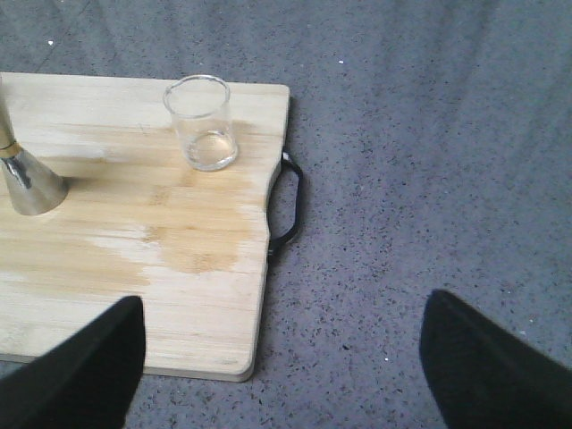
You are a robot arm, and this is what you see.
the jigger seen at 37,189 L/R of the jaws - Left
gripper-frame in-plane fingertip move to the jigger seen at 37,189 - Left by 0.183 metres; down by 0.032 metres
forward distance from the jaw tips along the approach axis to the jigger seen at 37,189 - 0.211 metres
